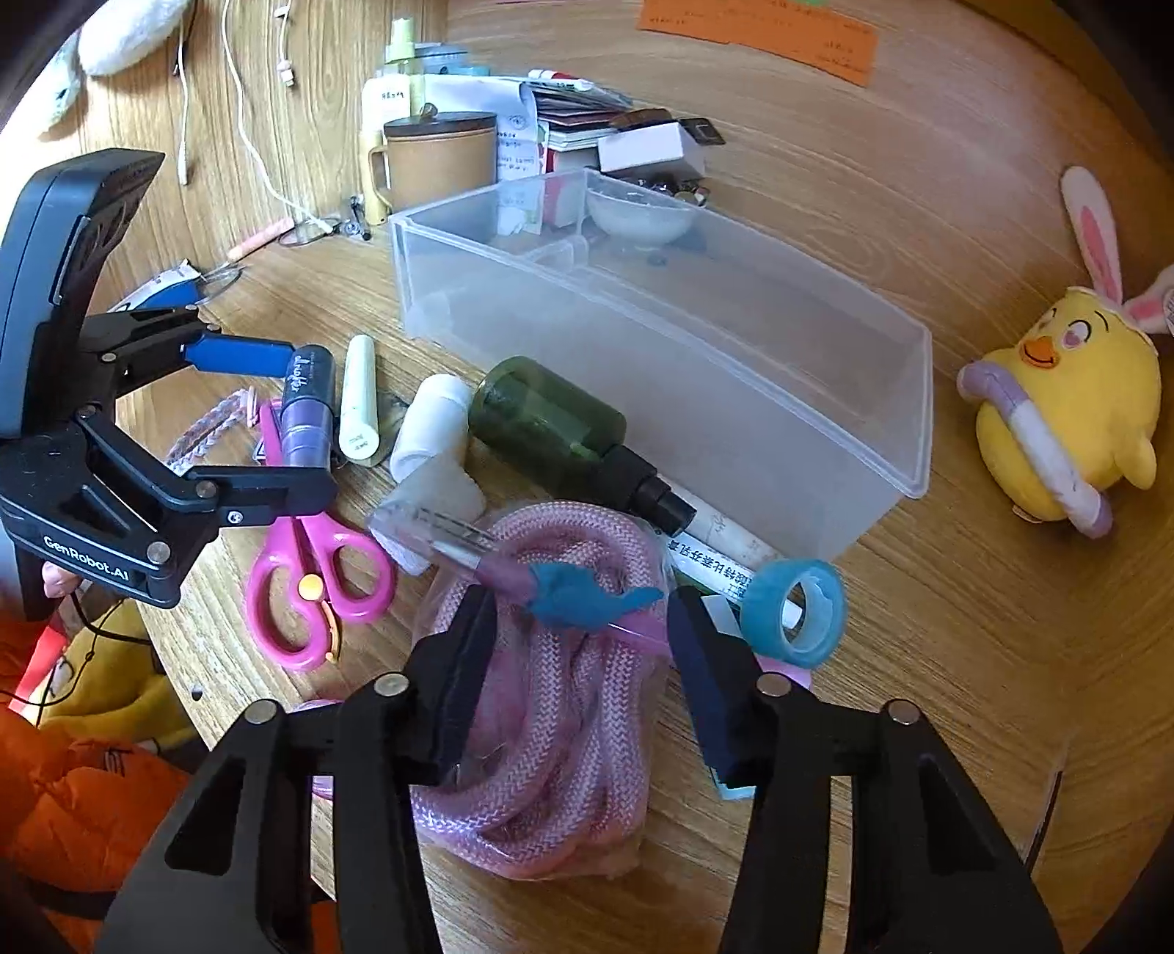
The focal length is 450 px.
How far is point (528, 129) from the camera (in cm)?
27.5
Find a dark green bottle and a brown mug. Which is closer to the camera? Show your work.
Dark green bottle: pixel (544, 425), depth ≈ 16.4 cm
Brown mug: pixel (434, 153), depth ≈ 24.8 cm
Comparison: 16.4 < 24.8
Closer: dark green bottle
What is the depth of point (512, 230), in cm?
25.4
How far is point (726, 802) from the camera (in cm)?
11.6
